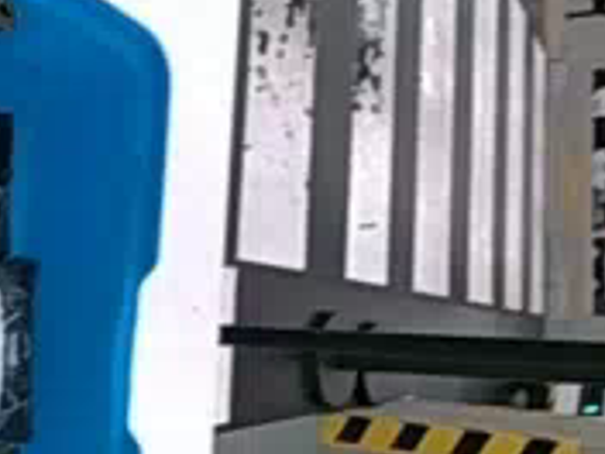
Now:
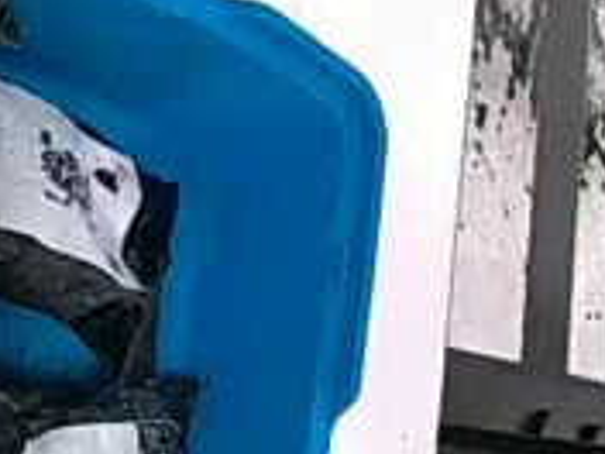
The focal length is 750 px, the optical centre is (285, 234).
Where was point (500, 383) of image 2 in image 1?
[287, 289]
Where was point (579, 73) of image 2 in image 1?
[351, 3]
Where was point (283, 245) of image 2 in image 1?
[97, 159]
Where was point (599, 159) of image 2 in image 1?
[371, 84]
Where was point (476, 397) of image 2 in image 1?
[267, 302]
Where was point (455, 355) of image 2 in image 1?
[247, 268]
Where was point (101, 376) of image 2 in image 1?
out of view
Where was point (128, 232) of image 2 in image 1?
out of view
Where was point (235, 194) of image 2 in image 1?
[57, 121]
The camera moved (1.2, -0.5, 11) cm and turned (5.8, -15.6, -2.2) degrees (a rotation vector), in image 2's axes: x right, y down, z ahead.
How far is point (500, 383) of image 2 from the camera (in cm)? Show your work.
Match in image 1: (287, 289)
Lens distortion: small
Without the rotation = (287, 289) rotated by (-5.8, 15.6, 2.2) degrees = (494, 374)
Disparity in y = 374 - 383 = -9 px, too small to triangulate
Estimated depth ≈ 203.0 cm
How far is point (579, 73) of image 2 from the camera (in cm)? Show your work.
Match in image 1: (351, 3)
Lens distortion: small
Without the rotation = (351, 3) rotated by (-5.8, 15.6, 2.2) degrees = (571, 79)
Disparity in x = 571 - 579 = -8 px, too small to triangulate
Estimated depth ≈ 251.0 cm
